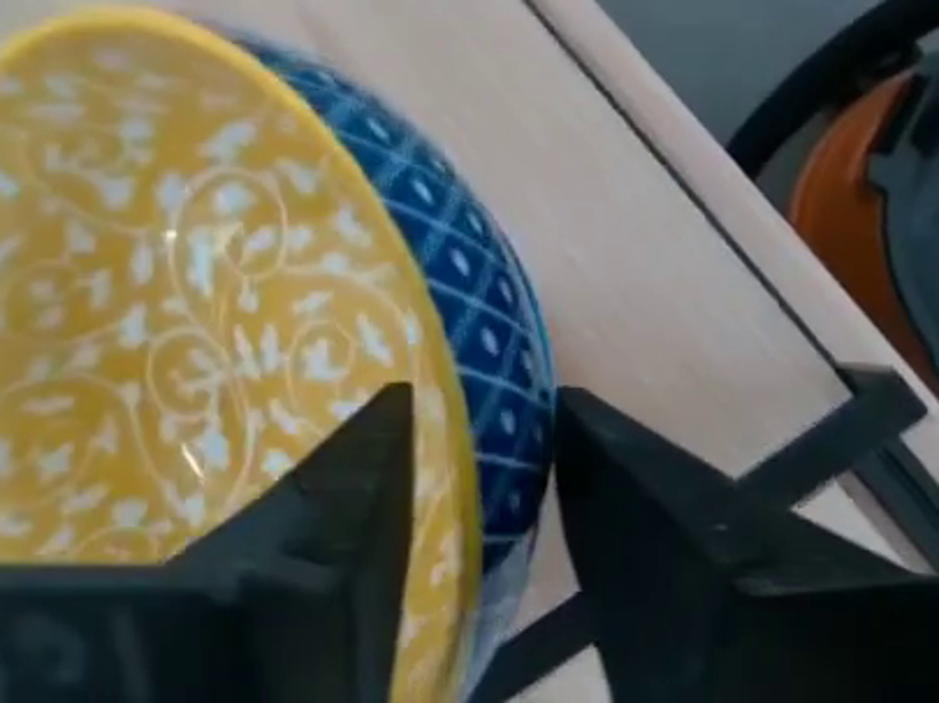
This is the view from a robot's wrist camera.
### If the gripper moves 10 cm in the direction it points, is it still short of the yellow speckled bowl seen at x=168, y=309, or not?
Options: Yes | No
No

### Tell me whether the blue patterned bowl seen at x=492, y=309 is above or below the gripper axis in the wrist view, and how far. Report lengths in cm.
Up by 1.7 cm.

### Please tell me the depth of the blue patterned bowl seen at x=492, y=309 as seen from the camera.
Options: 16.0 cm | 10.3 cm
10.3 cm

